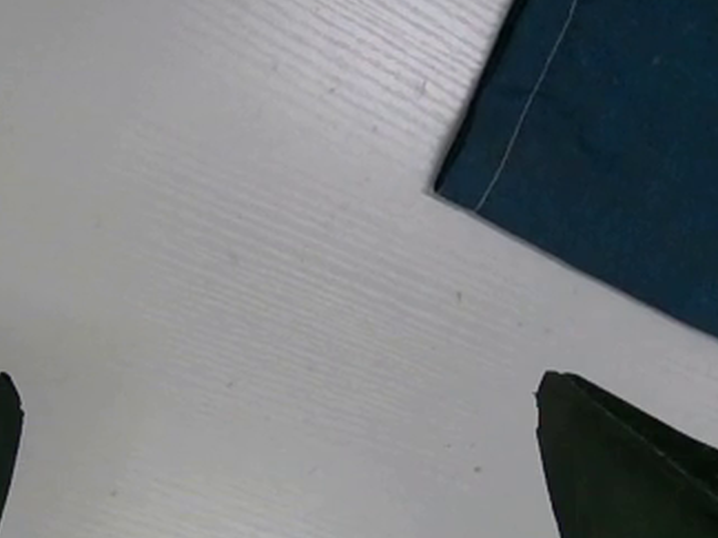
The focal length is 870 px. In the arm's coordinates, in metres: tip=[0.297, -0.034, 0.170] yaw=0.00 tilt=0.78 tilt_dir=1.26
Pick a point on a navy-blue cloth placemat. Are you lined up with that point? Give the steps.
Navy-blue cloth placemat: pixel (681, 127)
Where the gripper would land if lowered vertically: (161, 272)
Gap right in the image ≈ 0.209 m
Gap up in the image ≈ 0.050 m
Image right, in the arm's axes = (cos(yaw), sin(yaw)) = (cos(0.00), sin(0.00)) = (1.000, 0.000)
Image up, in the arm's axes = (-sin(yaw), cos(yaw)) = (0.000, 1.000)
Move = gap right × image right + gap up × image up = 0.209 × (1.000, 0.000) + 0.050 × (0.000, 1.000) = (0.209, 0.050) m
New position = tip + move = (0.297, -0.034) + (0.209, 0.050) = (0.506, 0.016) m
Distance to move = √(0.209² + 0.050²) = 0.215 m
Lined up (within 0.02 m)? 0.215 ≥ 0.02, so no
